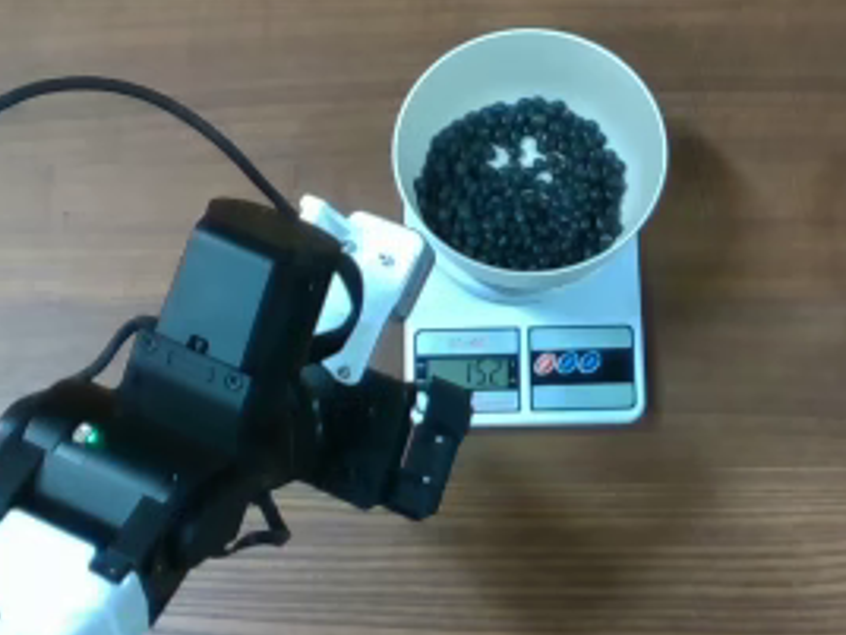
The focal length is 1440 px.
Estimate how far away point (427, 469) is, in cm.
68.2
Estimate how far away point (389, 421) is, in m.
0.663
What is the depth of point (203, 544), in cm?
52.7
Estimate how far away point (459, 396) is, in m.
0.678
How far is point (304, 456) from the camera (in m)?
0.632
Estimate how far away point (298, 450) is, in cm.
62.4
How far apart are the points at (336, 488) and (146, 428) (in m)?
0.169
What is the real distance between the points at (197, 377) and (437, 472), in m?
0.160
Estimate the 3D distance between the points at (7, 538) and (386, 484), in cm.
21.7
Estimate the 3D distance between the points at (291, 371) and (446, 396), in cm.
11.5
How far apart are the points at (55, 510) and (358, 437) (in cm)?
19.7
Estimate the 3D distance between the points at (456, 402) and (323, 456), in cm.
6.9
